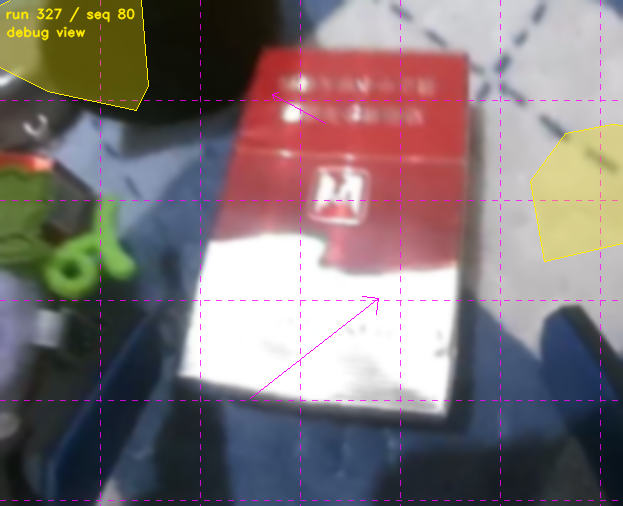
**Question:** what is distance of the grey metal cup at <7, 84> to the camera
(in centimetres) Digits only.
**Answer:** 17.3

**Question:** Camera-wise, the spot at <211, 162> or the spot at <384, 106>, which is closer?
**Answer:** spot at <384, 106>

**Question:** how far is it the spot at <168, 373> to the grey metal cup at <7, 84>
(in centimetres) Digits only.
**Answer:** 11.9

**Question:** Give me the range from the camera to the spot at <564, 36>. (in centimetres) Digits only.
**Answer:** 16.3

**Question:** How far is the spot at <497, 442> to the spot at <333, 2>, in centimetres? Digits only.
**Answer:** 16.0

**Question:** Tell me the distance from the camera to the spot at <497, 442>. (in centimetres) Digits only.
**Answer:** 12.6

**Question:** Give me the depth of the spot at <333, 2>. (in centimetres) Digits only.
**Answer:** 19.1

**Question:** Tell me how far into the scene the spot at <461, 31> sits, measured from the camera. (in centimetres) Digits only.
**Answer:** 17.3

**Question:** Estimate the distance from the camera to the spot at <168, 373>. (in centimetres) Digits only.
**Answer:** 15.1

